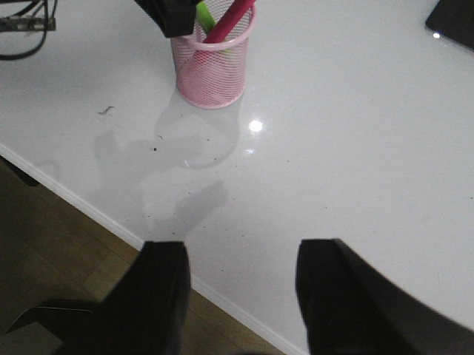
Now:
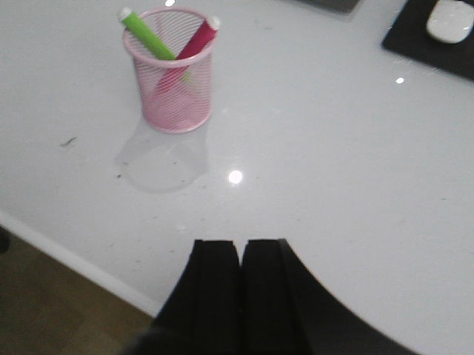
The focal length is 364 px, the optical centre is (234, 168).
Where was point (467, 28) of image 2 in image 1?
out of view
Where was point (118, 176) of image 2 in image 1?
[154, 149]
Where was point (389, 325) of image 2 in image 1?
hidden
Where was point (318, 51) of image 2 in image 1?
[360, 23]
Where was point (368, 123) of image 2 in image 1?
[402, 108]
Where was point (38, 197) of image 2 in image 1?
[81, 166]
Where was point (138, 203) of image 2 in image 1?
[173, 177]
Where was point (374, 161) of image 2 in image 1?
[403, 150]
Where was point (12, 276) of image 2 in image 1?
[44, 208]
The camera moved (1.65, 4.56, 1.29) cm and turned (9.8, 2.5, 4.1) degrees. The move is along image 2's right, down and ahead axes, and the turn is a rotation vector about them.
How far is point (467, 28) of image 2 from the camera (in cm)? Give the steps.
In image 1: out of view, so can't triangulate
Depth ~ 50.8 cm
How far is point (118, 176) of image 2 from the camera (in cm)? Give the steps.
In image 1: (154, 149)
Lens distortion: small
Without the rotation = (154, 149) rotated by (-9.8, -2.5, -4.1) degrees = (138, 218)
Shift in y = 218 - 176 = 42 px
Pixels from centre = 218 - 168 = 50 px
Depth = (focal length * move down - pixels from centre * move ahead) / shift = (364 * 4.56 - 50 * 1.29) / 42 = (1659.84 - 64.5) / 42 = 1595.34 / 42 = 38.0 cm
